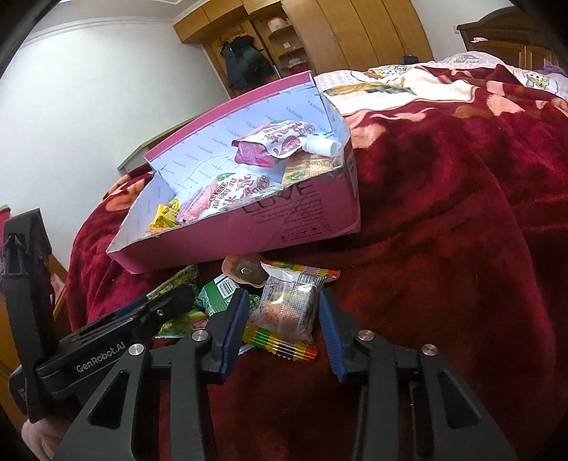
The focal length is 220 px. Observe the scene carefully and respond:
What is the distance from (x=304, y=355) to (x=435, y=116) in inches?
9.53

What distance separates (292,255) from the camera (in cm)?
15.9

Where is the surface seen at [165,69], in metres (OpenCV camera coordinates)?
(-1.402, -1.986, 1.691)

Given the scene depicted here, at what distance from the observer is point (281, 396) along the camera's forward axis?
8.6cm

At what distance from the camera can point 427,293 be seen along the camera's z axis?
3.28 inches

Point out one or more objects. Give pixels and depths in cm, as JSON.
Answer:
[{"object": "pink cardboard box", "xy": [284, 227], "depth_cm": 14.0}, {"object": "brown round snack", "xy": [245, 271], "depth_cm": 14.1}]

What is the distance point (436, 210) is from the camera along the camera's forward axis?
0.377 ft

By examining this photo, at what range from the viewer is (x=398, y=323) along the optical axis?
0.277 feet

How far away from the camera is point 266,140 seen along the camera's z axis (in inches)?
6.72

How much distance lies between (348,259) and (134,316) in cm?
13.6

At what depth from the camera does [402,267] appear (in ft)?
0.340

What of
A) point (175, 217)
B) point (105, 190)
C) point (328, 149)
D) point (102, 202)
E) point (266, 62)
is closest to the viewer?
point (328, 149)

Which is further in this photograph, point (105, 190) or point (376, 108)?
point (105, 190)

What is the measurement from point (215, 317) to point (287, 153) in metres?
0.136

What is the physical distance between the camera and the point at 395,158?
0.161m

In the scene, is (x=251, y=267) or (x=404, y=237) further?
(x=251, y=267)

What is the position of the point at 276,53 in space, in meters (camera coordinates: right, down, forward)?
(-0.115, -2.674, 2.321)

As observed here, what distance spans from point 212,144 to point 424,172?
25.5 centimetres
